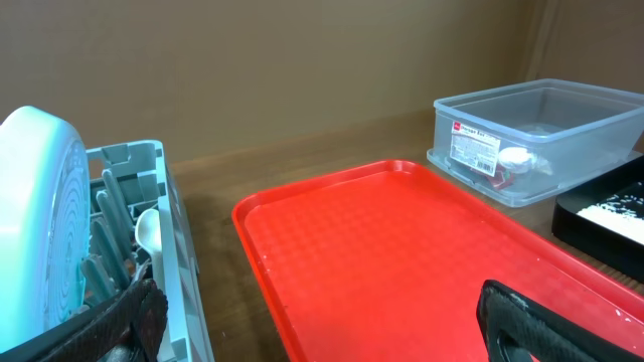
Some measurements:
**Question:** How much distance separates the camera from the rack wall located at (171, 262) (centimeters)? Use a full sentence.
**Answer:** The distance from the camera to the rack wall located at (171, 262) is 21.7 cm.

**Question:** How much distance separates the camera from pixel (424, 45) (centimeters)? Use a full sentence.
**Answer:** Pixel (424, 45) has a depth from the camera of 72.3 cm.

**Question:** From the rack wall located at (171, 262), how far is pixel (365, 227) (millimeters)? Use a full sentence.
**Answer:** The straight-line distance between the rack wall located at (171, 262) and pixel (365, 227) is 237 mm.

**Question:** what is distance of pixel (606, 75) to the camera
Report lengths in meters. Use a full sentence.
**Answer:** Measured from the camera, pixel (606, 75) is 0.789 m away.

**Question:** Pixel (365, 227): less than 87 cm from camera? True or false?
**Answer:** True

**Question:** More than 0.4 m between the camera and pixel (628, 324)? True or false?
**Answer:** False

